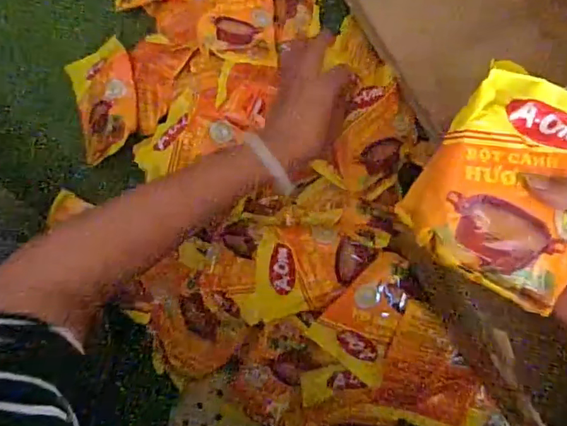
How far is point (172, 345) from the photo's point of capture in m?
0.603

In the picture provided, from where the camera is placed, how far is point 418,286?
50.9cm

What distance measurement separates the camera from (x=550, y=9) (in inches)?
21.90

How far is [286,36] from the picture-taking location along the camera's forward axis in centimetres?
62.6

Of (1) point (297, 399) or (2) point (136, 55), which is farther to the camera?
(2) point (136, 55)

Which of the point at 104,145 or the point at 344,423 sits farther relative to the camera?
the point at 104,145

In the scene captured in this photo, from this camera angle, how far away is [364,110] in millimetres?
553

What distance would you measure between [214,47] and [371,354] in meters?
0.387

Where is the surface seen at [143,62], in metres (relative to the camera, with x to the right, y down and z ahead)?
(-0.176, -0.192, 0.626)

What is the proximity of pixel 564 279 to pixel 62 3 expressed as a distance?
2.491ft

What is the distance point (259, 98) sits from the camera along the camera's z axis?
1.827 feet

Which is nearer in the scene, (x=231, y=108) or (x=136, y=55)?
(x=231, y=108)

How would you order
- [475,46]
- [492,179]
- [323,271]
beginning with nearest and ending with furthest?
[492,179], [323,271], [475,46]

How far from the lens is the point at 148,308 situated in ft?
2.026

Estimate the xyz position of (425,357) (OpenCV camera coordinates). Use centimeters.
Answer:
(14.9, 14.9, 52.9)

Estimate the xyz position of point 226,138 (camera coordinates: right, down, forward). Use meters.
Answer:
(-0.060, -0.082, 0.538)

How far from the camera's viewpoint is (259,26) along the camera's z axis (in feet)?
1.982

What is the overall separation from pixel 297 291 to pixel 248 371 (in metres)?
0.110

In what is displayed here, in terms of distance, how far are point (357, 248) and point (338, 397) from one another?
0.548ft

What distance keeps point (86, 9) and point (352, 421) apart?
67.8 cm

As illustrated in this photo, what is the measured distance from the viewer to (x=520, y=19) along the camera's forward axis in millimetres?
576

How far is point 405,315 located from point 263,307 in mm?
145

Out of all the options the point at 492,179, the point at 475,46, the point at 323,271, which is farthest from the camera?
the point at 475,46
